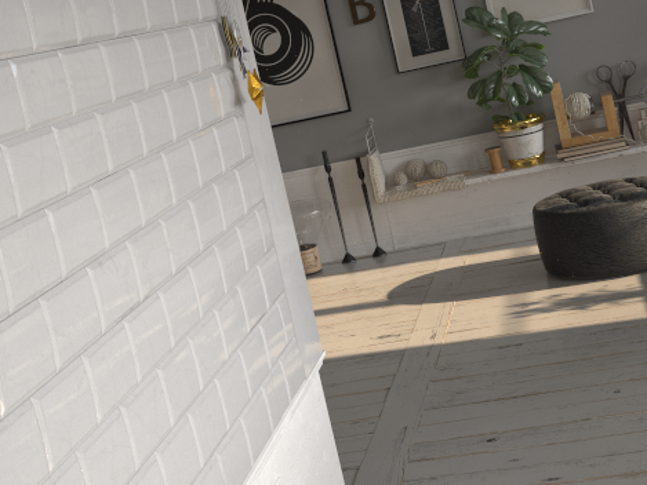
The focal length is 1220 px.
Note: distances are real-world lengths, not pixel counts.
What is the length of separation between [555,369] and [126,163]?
283cm

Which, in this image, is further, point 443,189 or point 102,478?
point 443,189

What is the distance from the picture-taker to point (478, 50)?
6.77 m

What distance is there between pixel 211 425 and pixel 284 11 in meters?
5.13

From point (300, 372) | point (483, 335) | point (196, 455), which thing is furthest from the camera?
point (483, 335)

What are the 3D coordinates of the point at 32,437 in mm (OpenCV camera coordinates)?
(-409, 272, 1740)

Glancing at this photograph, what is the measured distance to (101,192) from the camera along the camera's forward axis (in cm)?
212

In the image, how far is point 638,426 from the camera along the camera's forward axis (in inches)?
159

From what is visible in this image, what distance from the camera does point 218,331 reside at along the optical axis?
260cm

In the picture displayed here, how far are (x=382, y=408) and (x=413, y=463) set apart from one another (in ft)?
1.98

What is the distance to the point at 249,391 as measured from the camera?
108 inches

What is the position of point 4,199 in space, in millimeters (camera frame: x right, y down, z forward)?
(-464, -63, 1766)

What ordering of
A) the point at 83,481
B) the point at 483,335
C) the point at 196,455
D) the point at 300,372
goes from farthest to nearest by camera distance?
the point at 483,335 → the point at 300,372 → the point at 196,455 → the point at 83,481

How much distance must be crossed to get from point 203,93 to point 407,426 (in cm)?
205

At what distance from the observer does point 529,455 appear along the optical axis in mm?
3998

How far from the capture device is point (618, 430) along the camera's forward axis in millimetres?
4033

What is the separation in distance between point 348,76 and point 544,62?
1.23 m

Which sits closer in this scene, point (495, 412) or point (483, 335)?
point (495, 412)

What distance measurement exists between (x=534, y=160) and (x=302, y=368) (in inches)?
159

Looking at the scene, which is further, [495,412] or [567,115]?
[567,115]

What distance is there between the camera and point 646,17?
693 centimetres

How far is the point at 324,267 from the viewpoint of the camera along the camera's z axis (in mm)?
7439

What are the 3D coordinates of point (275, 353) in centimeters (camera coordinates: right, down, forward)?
(-12, 26, 298)
